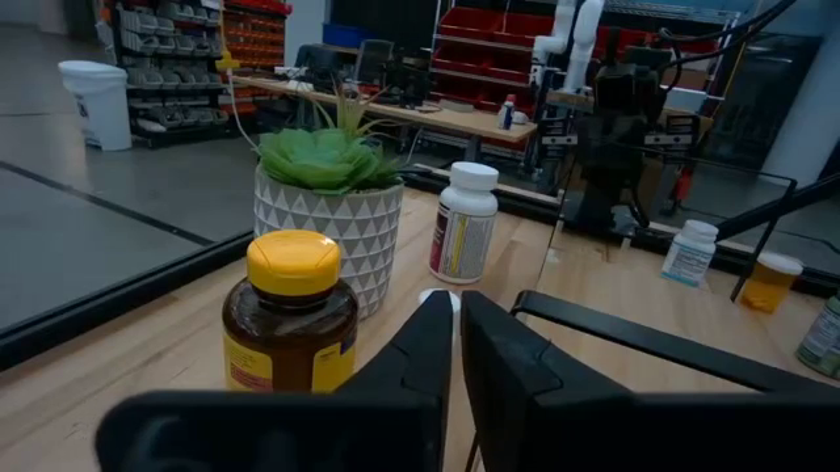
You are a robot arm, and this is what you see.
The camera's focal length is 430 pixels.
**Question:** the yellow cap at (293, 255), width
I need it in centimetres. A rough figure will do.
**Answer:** 4 cm.

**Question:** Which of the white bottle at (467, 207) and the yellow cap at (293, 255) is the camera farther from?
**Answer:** The white bottle.

